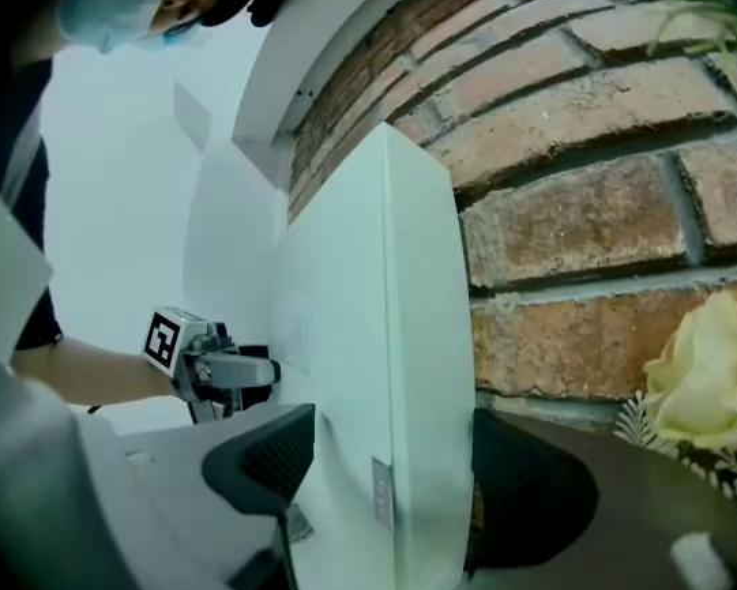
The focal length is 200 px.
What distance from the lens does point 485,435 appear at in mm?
60

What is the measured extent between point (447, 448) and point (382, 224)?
0.085 meters

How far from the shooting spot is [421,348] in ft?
0.209

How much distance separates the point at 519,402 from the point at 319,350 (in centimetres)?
10.5

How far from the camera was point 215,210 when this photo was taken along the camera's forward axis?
350mm

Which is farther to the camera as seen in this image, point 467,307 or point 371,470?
point 467,307

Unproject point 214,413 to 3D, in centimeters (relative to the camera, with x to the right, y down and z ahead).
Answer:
(-18.4, 13.3, 19.1)

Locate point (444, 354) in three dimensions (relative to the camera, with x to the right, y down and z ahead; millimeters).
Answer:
(28, 22, 70)

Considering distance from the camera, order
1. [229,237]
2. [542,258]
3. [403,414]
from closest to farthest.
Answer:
[403,414] → [542,258] → [229,237]

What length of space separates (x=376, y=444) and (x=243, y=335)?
370mm

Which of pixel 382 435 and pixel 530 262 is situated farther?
pixel 530 262

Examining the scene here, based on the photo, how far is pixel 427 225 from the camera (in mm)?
78

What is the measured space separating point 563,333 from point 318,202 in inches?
5.55

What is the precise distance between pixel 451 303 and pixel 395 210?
4.2cm

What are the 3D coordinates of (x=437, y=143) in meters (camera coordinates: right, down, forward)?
(0.047, -0.110, 0.126)

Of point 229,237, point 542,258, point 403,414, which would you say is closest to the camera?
point 403,414

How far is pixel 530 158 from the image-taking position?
0.257 ft

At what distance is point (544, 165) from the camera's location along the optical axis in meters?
0.073

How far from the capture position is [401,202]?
71 mm

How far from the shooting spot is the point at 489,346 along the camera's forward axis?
9.7 cm

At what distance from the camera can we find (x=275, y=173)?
0.420m

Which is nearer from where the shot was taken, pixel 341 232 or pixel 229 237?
pixel 341 232

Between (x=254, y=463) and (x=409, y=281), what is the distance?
7.4 centimetres
